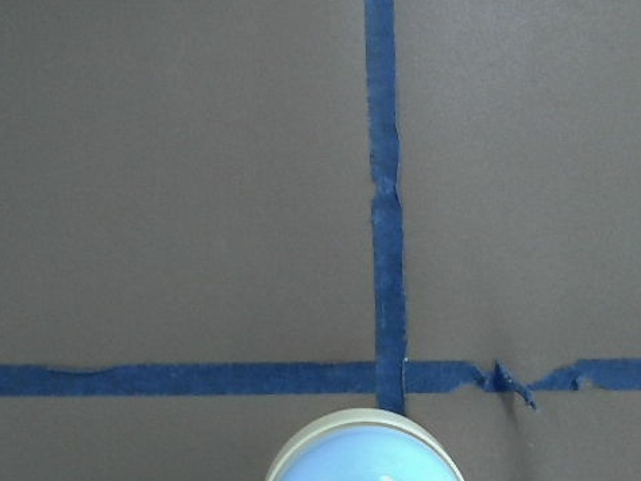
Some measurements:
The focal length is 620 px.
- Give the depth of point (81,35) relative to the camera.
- 21.1 cm
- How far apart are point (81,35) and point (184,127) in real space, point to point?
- 4.8 cm
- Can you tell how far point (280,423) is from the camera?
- 20.0 cm
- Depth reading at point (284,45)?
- 21.1 cm
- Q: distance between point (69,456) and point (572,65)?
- 20.9 cm
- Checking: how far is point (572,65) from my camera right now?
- 21.2 cm
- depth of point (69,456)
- 19.9 cm
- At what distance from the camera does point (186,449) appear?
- 19.9 cm
